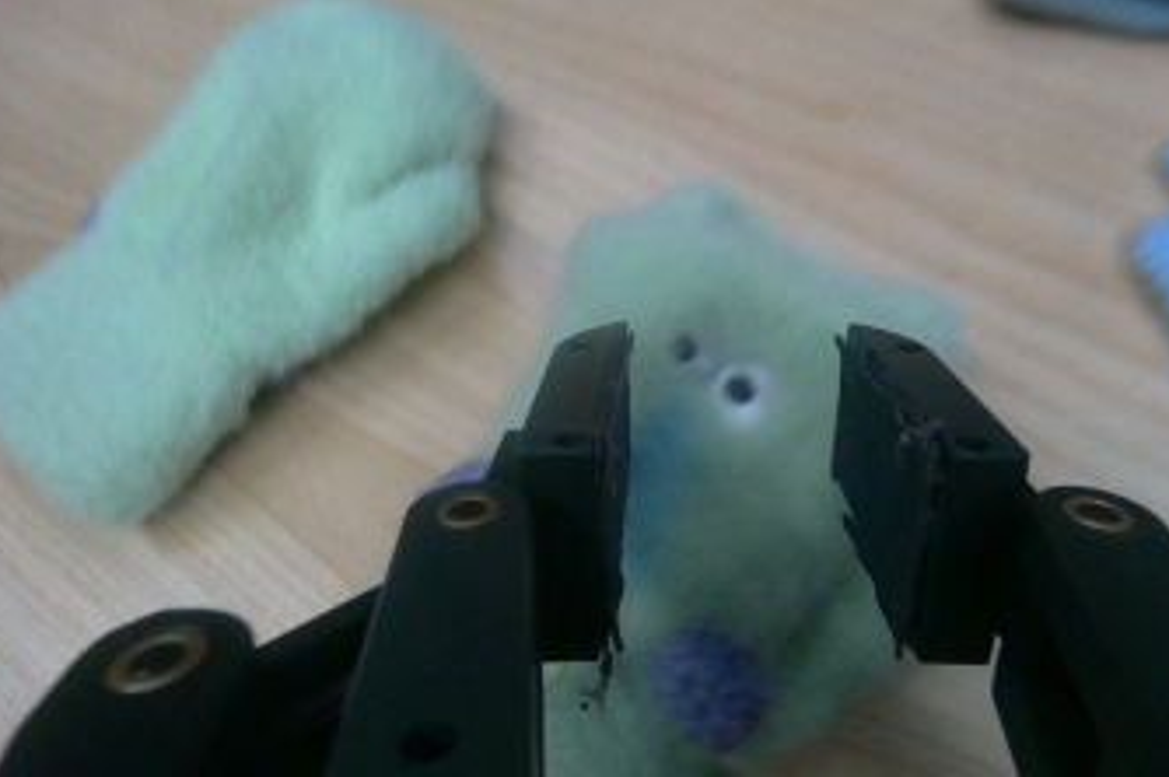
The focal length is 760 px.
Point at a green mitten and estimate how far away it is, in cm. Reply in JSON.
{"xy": [299, 190], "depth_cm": 14.6}
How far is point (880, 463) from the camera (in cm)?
8.2
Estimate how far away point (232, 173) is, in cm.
14.5
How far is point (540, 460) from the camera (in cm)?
7.1
